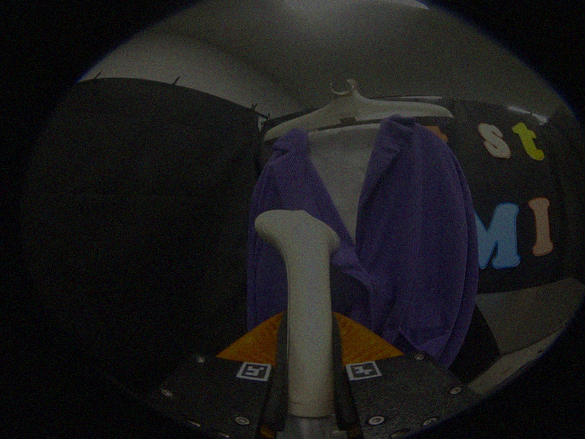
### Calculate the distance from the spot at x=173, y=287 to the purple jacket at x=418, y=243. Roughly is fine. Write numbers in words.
eight hundred nine millimetres

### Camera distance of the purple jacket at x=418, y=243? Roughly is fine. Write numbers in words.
two hundred millimetres

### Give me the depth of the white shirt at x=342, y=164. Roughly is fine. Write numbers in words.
two hundred eighty-four millimetres

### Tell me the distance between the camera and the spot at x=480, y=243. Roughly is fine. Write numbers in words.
five hundred twenty-two millimetres

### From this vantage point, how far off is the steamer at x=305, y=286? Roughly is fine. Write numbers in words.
one hundred nineteen millimetres

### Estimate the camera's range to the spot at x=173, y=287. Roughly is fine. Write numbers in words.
six hundred forty-three millimetres

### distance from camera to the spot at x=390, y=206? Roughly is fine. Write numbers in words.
two hundred twenty-seven millimetres

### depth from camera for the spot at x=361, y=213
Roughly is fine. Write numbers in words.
two hundred forty-four millimetres

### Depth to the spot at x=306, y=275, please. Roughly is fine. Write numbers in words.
one hundred twenty-six millimetres

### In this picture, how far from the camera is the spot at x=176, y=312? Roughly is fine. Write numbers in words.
six hundred twenty-two millimetres

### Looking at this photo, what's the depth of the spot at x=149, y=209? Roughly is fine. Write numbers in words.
five hundred ninety-nine millimetres

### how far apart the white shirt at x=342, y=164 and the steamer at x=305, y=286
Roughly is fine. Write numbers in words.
two hundred twenty-eight millimetres

